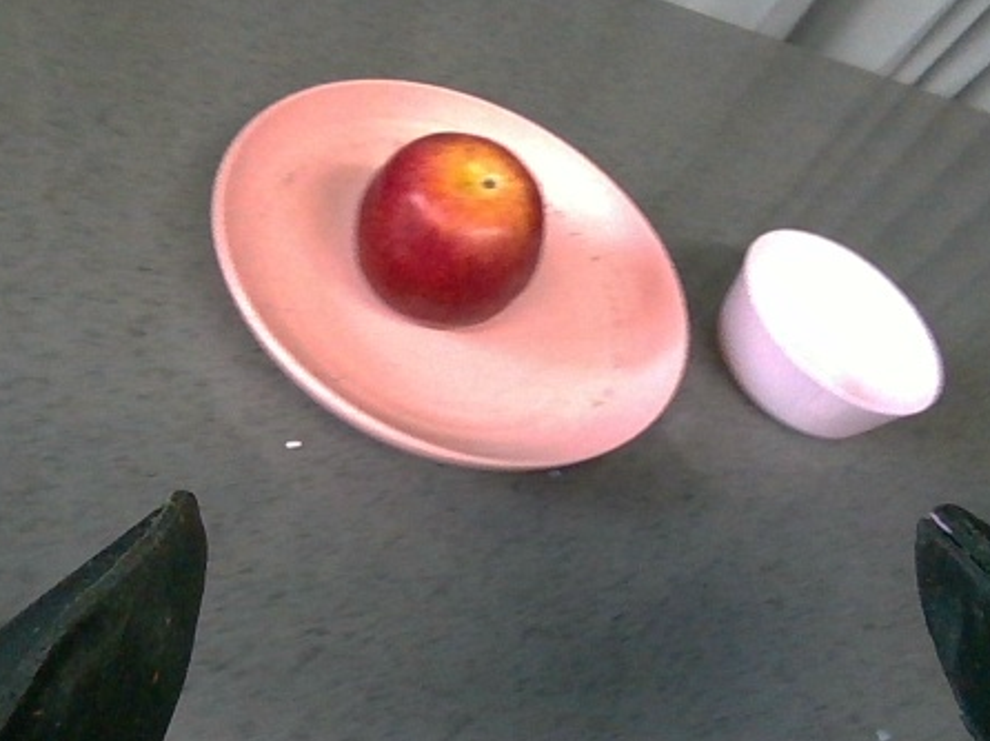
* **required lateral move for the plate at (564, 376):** right
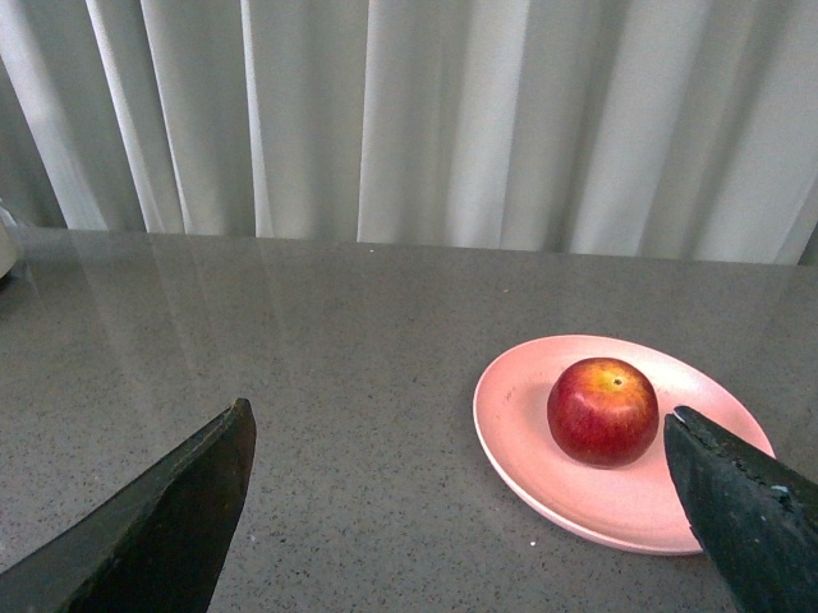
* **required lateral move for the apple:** right
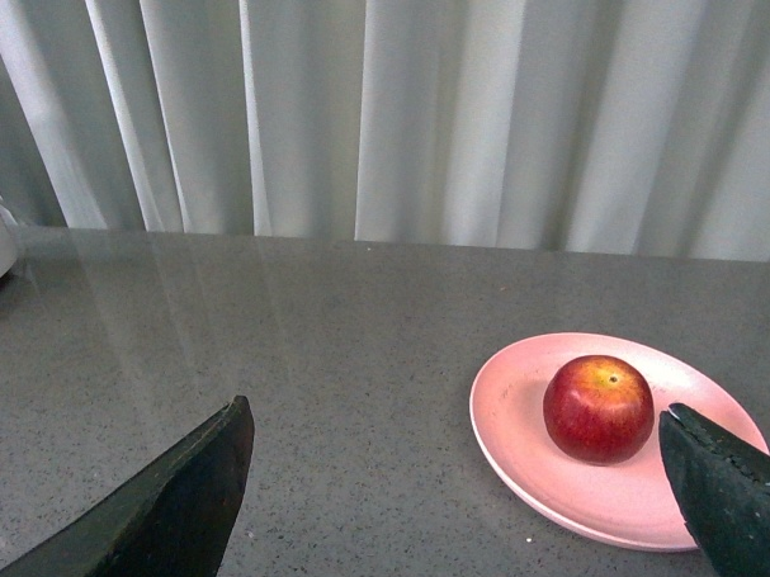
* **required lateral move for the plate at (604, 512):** right
